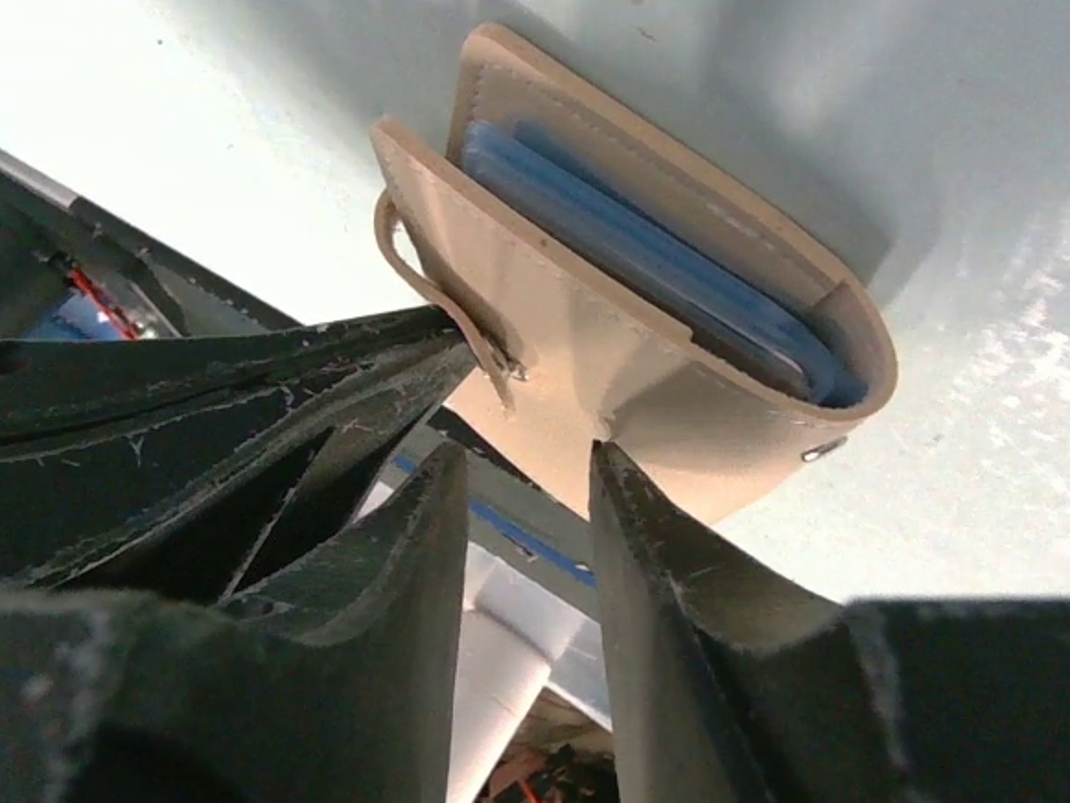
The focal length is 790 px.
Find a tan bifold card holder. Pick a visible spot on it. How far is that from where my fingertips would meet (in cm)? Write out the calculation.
Where the fingertips would meet: pixel (528, 456), depth ≈ 14.9 cm
Tan bifold card holder: pixel (597, 374), depth ≈ 12.7 cm
Forward = object depth - fingertip depth = 12.7 - 14.9 = -2.2 cm
Right of the fingertips ≈ 1.1 cm
Down from the fingertips ≈ -1.6 cm
Distance = sqrt(forward^2 + right^2 + down^2) = sqrt((-2.2)^2 + 1.1^2 + (-1.6)^2) = 2.9 cm
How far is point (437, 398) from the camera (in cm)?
15.7
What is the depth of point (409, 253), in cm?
16.3
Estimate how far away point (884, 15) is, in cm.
7.2
